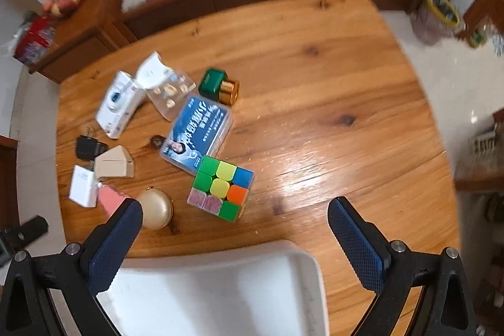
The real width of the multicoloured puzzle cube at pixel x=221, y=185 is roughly 2 inches.
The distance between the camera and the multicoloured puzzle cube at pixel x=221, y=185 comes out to 8 inches.
